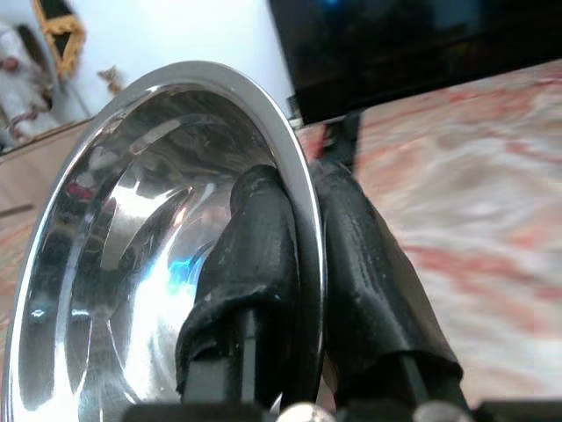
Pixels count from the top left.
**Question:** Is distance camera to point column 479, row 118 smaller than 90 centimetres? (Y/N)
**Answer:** Y

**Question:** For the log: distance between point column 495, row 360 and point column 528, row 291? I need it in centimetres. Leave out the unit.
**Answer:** 6.0

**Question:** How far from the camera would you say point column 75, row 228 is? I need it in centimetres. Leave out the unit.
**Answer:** 16.3

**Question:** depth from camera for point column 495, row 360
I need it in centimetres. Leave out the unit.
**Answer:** 19.0

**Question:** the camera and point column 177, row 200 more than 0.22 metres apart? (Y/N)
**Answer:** N

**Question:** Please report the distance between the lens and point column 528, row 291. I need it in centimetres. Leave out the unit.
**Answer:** 22.3

